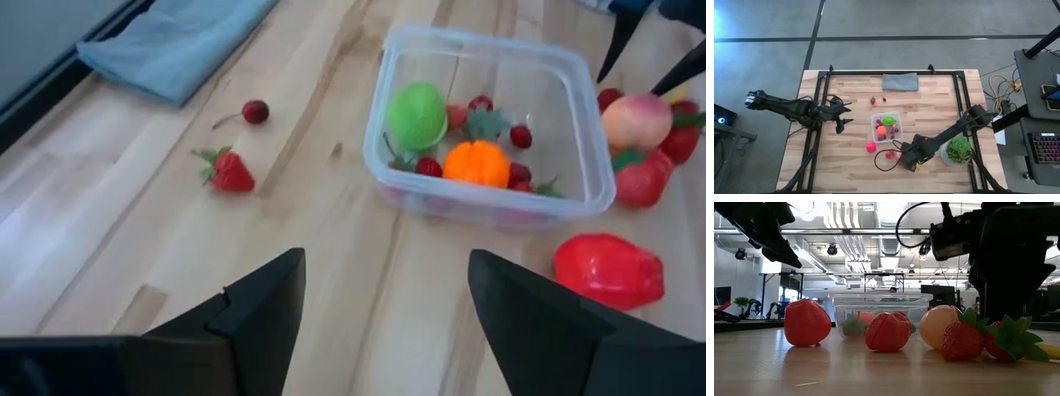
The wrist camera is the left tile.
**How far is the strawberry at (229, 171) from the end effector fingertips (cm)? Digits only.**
21.1

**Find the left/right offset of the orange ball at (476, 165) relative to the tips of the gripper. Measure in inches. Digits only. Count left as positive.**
-3.2

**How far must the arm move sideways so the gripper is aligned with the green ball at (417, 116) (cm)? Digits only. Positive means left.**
-3.9

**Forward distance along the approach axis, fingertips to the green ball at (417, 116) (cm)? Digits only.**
20.2

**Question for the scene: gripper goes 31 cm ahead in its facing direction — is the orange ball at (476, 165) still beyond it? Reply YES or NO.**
NO

